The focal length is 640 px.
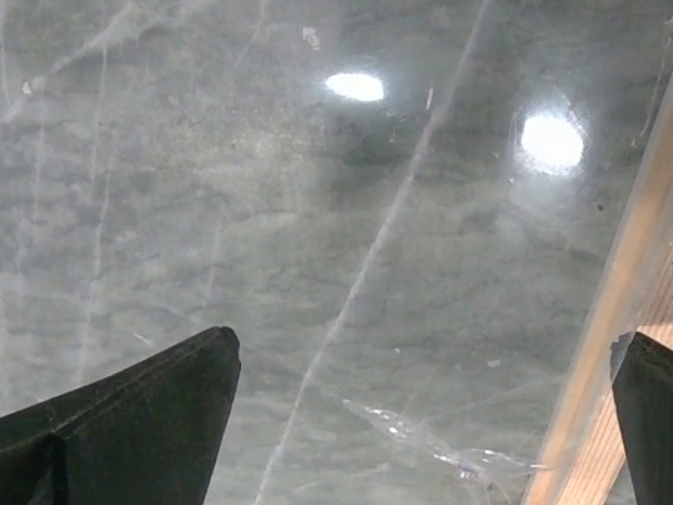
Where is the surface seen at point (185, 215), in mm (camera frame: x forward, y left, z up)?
(192, 42, 10)

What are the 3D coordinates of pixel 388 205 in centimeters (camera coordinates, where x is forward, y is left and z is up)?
(17.2, -1.4, 1.3)

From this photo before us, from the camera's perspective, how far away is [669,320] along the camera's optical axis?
16.4 cm

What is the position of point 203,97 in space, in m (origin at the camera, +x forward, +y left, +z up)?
(0.169, 0.032, 0.039)

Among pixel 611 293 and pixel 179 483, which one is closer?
pixel 179 483

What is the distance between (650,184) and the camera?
0.148m

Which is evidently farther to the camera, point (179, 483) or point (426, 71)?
point (426, 71)

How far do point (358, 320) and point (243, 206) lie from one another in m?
0.048

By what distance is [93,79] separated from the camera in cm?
17.4

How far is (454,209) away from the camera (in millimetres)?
167

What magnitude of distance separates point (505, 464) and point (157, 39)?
171 millimetres

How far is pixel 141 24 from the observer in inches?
6.38

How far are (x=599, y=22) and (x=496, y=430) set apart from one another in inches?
5.33

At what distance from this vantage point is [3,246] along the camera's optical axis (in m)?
0.218

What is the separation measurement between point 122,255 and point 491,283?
112mm

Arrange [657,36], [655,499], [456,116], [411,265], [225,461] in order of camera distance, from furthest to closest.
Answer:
[225,461], [411,265], [456,116], [657,36], [655,499]

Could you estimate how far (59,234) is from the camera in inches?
8.24

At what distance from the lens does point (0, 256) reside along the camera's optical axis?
0.221 metres

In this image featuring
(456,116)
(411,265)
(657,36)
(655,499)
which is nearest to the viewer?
(655,499)

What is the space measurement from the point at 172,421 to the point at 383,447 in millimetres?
125

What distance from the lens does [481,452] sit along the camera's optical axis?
0.219 metres

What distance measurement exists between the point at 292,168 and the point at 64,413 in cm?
9.1

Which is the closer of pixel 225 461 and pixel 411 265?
pixel 411 265
